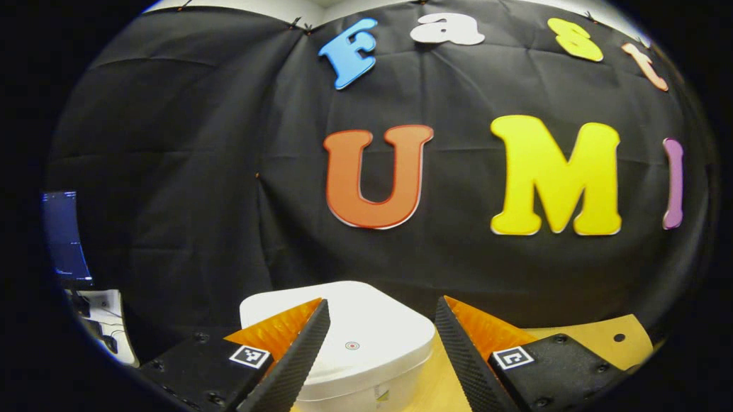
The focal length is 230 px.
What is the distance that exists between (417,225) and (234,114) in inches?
28.96

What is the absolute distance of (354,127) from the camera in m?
0.61

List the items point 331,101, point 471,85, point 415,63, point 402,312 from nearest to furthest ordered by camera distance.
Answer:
point 402,312
point 471,85
point 415,63
point 331,101

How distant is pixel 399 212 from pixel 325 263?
0.28 m

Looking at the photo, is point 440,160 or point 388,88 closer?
point 440,160

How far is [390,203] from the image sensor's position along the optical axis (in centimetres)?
53.7

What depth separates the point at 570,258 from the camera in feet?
1.15

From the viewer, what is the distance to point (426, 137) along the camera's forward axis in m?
0.50

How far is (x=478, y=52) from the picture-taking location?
43.9cm

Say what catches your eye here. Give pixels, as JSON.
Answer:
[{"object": "monitor", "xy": [64, 240]}, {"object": "white side desk", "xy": [103, 310]}, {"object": "white desktop bin", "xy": [355, 367]}]

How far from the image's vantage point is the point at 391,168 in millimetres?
541

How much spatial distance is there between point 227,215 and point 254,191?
13.2 cm

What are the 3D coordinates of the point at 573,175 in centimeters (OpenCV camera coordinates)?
(44.6, -8.0, 33.5)

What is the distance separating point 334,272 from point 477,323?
56.7 cm

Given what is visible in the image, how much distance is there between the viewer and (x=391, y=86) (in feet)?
1.86

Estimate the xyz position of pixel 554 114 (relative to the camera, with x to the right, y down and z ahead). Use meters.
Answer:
(0.427, -0.250, 0.351)

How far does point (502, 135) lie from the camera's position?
41.1 cm

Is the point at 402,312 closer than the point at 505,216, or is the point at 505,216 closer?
the point at 402,312
